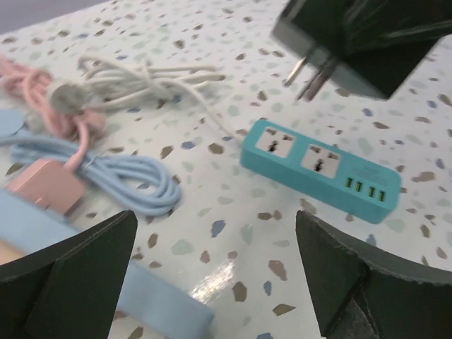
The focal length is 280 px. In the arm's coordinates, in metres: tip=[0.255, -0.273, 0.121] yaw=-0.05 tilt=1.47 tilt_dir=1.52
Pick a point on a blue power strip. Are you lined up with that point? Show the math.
Blue power strip: pixel (349, 183)
Spot straight below the gripper: (218, 275)
Offset right in the picture ≈ 0.124 m
Offset up in the picture ≈ 0.077 m
Picture right, in the arm's axes = (cos(yaw), sin(yaw)) = (cos(-0.05), sin(-0.05)) = (0.999, -0.050)
Picture up, in the arm's axes = (-sin(yaw), cos(yaw)) = (0.050, 0.999)
Move = offset right × picture right + offset up × picture up = 0.124 × (0.999, -0.050) + 0.077 × (0.050, 0.999) = (0.128, 0.071) m
Goal = tip + move = (0.255, -0.273) + (0.128, 0.071) = (0.383, -0.202) m
Length of the move = √(0.128² + 0.071²) = 0.146 m
Lined up (within 0.02 m)? 0.146 ≥ 0.02, so no
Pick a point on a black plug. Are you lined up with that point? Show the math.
Black plug: pixel (363, 45)
Spot straight below the gripper: (218, 275)
Offset right in the picture ≈ 0.058 m
Offset up in the picture ≈ 0.031 m
Picture right, in the arm's axes = (cos(yaw), sin(yaw)) = (cos(-0.05), sin(-0.05)) = (0.999, -0.050)
Picture up, in the arm's axes = (-sin(yaw), cos(yaw)) = (0.050, 0.999)
Move = offset right × picture right + offset up × picture up = 0.058 × (0.999, -0.050) + 0.031 × (0.050, 0.999) = (0.059, 0.028) m
Goal = tip + move = (0.255, -0.273) + (0.059, 0.028) = (0.314, -0.245) m
Length of the move = √(0.059² + 0.028²) = 0.065 m
Lined up (within 0.02 m)? 0.065 ≥ 0.02, so no
